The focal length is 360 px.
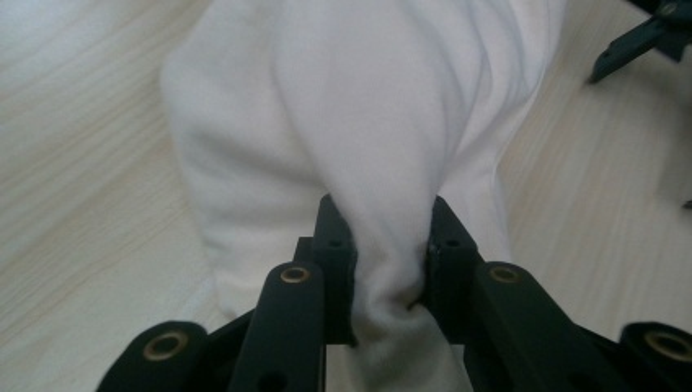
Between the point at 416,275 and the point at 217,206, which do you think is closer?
the point at 416,275

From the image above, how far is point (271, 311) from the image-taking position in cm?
6.2

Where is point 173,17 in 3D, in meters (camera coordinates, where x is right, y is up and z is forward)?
(-0.093, 0.096, 0.189)

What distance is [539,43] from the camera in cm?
18.2

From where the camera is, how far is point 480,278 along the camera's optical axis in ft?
0.232

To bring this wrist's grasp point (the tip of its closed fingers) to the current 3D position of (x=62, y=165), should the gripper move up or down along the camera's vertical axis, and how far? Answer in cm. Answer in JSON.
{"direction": "up", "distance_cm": 2.0}

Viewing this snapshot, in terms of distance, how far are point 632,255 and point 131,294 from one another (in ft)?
0.788

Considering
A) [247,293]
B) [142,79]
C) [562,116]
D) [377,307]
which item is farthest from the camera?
[562,116]

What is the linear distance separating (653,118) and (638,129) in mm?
19

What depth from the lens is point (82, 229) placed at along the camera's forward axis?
140 mm

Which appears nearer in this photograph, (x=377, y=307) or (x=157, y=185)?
(x=377, y=307)

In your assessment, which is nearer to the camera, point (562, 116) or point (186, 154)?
point (186, 154)

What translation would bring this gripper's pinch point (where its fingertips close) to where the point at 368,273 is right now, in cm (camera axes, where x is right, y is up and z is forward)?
(-0.4, -1.1, -3.1)

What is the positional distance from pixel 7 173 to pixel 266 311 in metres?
0.151

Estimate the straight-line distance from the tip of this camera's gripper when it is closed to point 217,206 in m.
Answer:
0.059

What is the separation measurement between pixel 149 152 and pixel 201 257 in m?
0.056

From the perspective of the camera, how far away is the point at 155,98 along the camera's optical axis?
168 millimetres

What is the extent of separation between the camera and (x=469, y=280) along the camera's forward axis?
78 mm

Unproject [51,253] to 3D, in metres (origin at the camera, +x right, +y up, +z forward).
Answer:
(-0.113, -0.022, 0.134)

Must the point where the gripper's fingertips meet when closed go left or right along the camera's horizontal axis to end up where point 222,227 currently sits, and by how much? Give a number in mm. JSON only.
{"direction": "left", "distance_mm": 55}

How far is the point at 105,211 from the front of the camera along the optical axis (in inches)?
5.66

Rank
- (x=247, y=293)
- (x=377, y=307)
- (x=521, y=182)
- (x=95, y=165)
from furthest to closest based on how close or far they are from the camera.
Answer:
(x=521, y=182) → (x=95, y=165) → (x=247, y=293) → (x=377, y=307)

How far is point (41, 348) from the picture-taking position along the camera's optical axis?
122 millimetres

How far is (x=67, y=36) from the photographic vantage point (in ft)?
0.566

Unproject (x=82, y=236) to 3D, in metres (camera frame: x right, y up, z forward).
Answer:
(-0.104, -0.016, 0.139)

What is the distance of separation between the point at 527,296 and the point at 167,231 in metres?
0.134

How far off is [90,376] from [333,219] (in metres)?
0.107
